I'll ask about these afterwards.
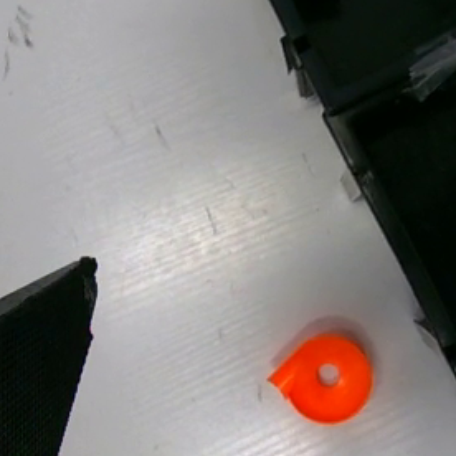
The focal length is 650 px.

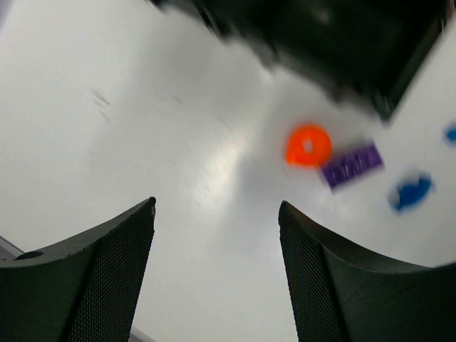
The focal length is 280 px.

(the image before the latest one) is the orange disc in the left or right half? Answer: Right.
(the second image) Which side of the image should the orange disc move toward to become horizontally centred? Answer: Left.
